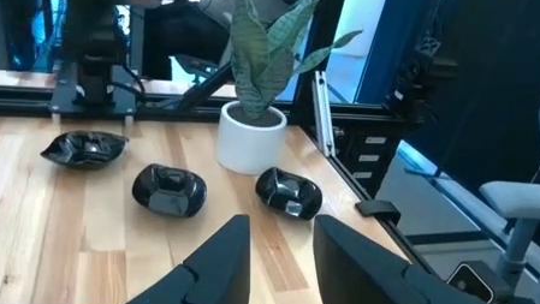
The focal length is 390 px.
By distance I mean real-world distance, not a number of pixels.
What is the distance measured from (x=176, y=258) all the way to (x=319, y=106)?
0.406 m

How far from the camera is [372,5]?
3.291 metres

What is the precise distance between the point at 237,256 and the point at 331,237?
2.4 cm

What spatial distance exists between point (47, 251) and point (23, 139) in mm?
227

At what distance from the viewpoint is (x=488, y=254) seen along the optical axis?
1.973 metres

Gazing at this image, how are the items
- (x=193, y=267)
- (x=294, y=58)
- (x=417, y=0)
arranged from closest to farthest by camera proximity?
(x=193, y=267) < (x=294, y=58) < (x=417, y=0)

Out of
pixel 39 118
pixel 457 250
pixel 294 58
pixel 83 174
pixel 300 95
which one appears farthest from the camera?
pixel 457 250

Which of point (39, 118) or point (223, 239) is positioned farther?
point (39, 118)

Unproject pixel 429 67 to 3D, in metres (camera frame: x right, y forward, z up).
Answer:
(0.297, 0.746, 0.156)

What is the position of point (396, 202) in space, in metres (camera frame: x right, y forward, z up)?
(0.704, 2.207, -0.284)

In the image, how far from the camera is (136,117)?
0.627 metres

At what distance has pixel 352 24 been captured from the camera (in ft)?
11.508

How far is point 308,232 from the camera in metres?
0.469

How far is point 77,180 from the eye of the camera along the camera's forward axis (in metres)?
0.464

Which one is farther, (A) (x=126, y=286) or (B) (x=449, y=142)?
(B) (x=449, y=142)

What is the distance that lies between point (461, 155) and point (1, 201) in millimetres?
2356

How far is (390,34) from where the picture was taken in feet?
10.338

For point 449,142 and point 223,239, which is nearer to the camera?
point 223,239

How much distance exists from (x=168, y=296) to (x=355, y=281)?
3.6 centimetres

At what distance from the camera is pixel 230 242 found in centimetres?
8.5

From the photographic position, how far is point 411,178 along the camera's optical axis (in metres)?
2.497

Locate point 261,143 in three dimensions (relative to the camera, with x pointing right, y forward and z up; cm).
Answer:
(-1.2, 53.3, 1.1)

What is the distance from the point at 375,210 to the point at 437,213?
1873 mm
